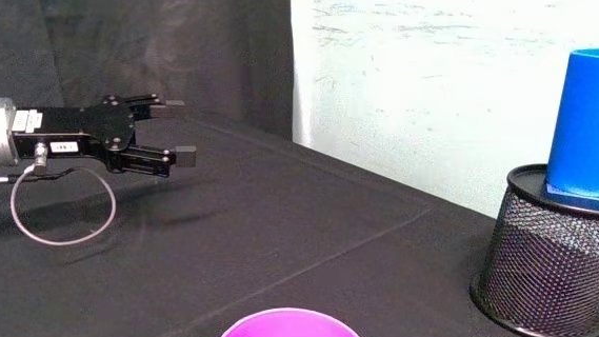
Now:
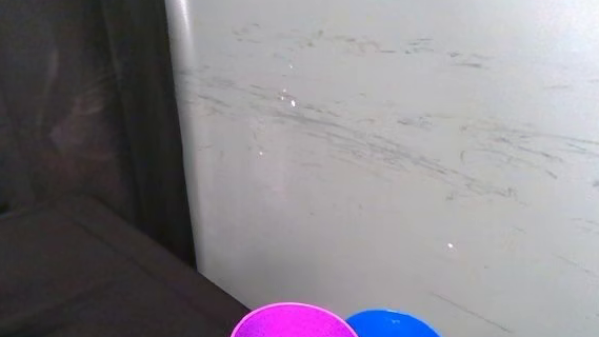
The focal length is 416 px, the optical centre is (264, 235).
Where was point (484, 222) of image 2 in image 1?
out of view
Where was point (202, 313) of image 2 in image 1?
[342, 180]
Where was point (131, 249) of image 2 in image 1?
[261, 142]
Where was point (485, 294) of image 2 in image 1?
out of view
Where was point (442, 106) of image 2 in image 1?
out of view
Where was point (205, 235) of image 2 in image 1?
hidden
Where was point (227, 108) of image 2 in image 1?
[344, 35]
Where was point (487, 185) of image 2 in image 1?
out of view
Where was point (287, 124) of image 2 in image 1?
[411, 38]
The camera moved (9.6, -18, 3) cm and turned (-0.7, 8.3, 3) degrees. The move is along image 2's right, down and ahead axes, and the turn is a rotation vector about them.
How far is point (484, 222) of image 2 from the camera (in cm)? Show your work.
Match in image 1: out of view, so can't triangulate
Depth by eye ~ 53.0 cm
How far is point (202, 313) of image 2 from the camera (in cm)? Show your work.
Match in image 1: (342, 180)
Lens distortion: small
Corrected for the turn = (342, 180) rotated by (0.7, -8.3, -3) degrees = (278, 173)
Shift in y = 173 - 313 = -140 px
Pixels from centre = 173 - 235 = -62 px
Depth = (focal length * move down - pixels from centre * move ahead) / shift = (416 * (-18) - (-62) * 3) / (-140) = (-7488 - (-186)) / (-140) = -7302 / (-140) = 52.2 cm
